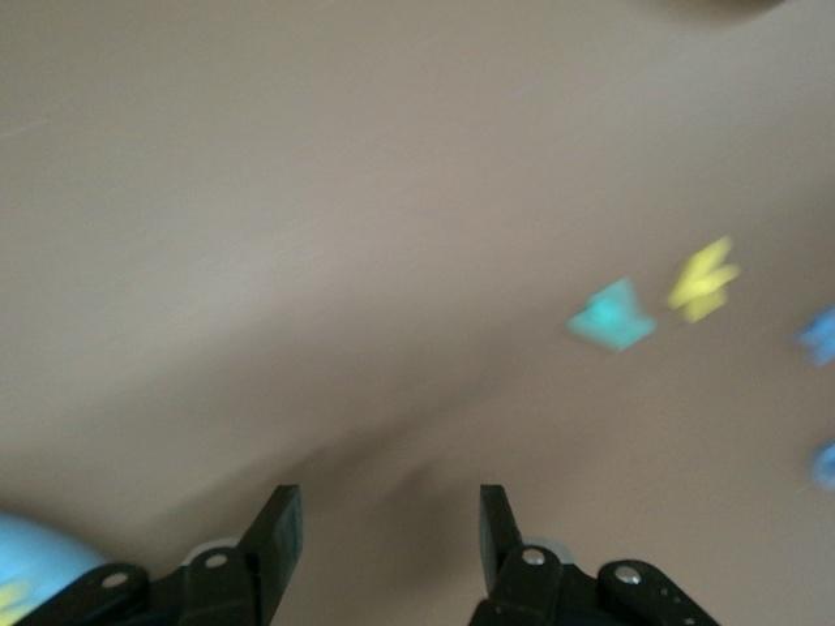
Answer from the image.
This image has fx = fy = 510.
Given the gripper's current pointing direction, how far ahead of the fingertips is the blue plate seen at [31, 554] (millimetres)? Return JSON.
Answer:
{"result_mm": 16}
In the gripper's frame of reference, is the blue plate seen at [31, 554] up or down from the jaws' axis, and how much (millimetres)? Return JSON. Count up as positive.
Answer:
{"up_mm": -25}
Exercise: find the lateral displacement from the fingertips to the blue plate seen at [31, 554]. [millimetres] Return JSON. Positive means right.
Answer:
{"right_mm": -132}
